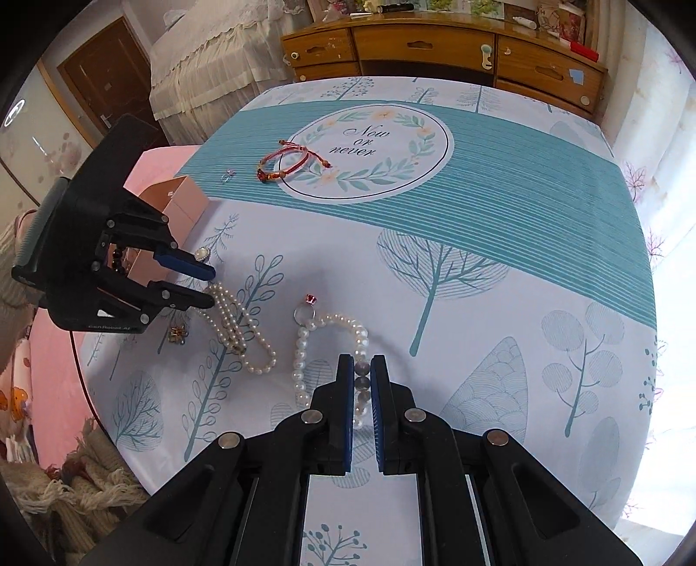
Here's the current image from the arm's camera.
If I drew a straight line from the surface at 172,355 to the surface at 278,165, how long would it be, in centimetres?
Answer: They're about 24.2 centimetres apart.
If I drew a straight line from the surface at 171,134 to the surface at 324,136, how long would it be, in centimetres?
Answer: They're about 235.8 centimetres apart.
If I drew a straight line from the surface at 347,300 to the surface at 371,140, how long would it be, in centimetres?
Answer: They're about 20.2 centimetres apart.
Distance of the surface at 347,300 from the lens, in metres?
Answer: That's 0.191 metres.
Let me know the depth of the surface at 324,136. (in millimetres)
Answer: 292 millimetres or so.
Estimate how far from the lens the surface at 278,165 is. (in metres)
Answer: Depth: 0.282 metres.
